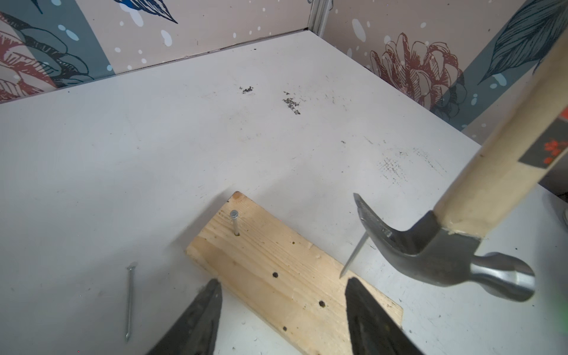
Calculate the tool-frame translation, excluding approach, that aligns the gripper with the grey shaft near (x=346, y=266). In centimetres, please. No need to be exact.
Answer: Move 6 cm right and 8 cm down.
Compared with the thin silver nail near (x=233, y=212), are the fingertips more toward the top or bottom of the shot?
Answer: The fingertips are nearer the bottom of the shot than the thin silver nail near (x=233, y=212).
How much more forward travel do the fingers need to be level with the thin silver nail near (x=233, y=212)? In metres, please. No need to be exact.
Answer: 0.07 m forward.
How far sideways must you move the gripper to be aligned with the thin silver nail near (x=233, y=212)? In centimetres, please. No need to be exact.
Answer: That's 4 cm left.
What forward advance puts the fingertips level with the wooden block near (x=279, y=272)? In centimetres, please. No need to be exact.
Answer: Roughly 7 cm ahead of the tips.
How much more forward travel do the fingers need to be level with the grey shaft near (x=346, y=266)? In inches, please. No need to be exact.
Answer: 3 in forward.
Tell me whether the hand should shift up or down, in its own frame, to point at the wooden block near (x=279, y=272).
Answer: The gripper should go down.
